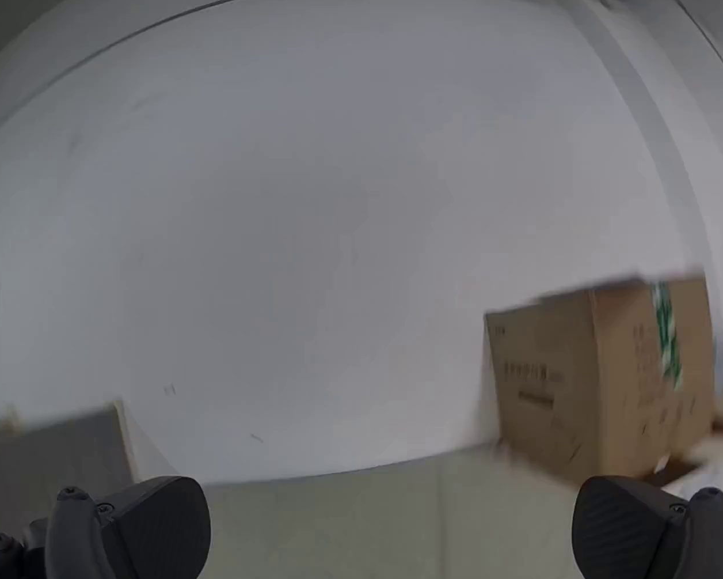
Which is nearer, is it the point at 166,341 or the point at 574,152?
the point at 166,341

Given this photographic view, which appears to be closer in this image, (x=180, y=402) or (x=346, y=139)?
(x=180, y=402)

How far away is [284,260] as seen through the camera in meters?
1.213

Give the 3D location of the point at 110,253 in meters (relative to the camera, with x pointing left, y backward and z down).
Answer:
(1.132, -1.203, -0.195)

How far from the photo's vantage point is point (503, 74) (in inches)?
55.55

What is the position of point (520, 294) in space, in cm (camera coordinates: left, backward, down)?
(-63.5, -121.3, 0.8)

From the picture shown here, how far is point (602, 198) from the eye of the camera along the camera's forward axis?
4.246 feet

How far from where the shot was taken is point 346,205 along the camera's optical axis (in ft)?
4.130

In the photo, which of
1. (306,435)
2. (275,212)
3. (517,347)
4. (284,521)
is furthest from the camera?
(275,212)

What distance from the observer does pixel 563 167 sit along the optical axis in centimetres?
131.7

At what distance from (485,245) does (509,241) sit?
0.114 m

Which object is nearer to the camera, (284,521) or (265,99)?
(284,521)

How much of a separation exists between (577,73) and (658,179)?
812mm

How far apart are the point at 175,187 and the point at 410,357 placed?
1225mm

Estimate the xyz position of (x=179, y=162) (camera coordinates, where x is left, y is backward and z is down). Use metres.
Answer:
(0.824, -1.288, -0.588)

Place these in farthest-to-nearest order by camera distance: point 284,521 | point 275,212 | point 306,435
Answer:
1. point 275,212
2. point 306,435
3. point 284,521

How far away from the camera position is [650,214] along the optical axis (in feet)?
4.244

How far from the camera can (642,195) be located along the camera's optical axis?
1.312 metres

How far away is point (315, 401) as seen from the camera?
1119 mm

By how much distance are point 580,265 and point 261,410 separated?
4.758 feet

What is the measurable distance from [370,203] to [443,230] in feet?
0.992

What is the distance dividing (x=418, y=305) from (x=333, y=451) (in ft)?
2.049

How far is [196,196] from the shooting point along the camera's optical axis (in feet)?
4.118
